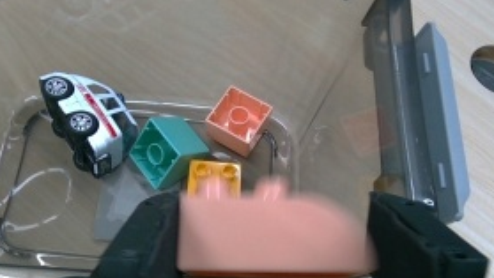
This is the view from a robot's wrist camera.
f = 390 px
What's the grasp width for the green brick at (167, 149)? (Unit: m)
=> 0.04 m
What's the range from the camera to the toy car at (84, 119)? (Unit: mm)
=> 213 mm
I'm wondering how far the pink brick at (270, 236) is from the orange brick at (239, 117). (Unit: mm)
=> 168 mm
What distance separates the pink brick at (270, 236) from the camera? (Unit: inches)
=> 4 in
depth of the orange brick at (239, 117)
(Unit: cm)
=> 25 cm
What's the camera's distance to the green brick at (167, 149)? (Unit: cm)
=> 23 cm
